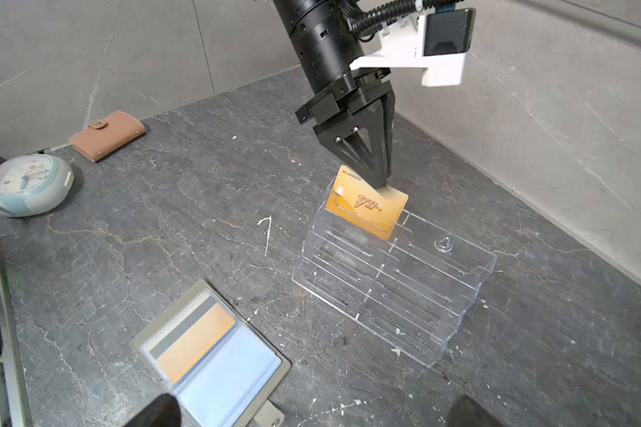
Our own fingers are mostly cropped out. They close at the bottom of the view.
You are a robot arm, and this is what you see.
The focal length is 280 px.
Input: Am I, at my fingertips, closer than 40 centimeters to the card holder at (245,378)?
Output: Yes
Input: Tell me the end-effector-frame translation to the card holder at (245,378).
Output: Left: 8.2 centimeters / down: 16.7 centimeters / forward: 15.1 centimeters
